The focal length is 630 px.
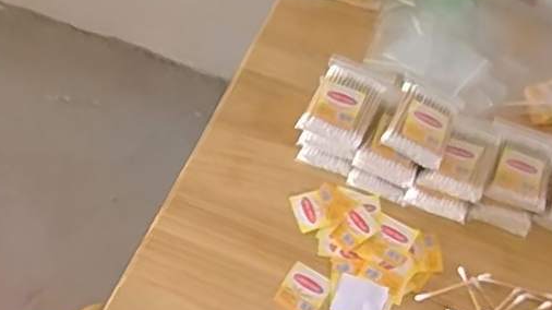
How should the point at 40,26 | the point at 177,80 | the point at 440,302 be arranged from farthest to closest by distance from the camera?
the point at 40,26, the point at 177,80, the point at 440,302

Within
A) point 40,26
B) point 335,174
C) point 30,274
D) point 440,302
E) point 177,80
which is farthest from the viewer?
point 40,26

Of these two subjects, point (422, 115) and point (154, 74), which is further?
point (154, 74)

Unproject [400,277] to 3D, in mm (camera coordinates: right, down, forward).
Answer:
(111, 109, 557)

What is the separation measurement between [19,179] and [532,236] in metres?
0.925

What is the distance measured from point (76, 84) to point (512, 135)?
952 mm

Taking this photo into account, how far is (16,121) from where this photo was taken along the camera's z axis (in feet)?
4.112

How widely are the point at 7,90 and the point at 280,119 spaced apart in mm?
846

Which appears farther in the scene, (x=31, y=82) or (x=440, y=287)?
(x=31, y=82)

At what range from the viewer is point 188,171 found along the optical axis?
2.011ft

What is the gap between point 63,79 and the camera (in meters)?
1.308

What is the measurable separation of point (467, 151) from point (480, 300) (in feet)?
0.440

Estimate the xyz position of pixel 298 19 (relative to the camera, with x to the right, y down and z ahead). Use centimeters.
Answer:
(2.6, -15.6, 72.1)

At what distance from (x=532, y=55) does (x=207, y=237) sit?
41.4 cm

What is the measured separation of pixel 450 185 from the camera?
1.851 ft

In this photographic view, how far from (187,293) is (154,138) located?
2.232 feet

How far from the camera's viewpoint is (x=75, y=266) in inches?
43.71

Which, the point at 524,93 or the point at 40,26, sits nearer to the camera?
the point at 524,93

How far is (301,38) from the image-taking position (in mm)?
708

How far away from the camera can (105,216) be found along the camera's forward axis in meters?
1.134

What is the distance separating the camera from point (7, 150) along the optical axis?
1.220m

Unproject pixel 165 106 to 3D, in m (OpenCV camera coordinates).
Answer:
(-0.213, -0.094, 1.230)

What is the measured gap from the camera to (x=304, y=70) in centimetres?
68.5
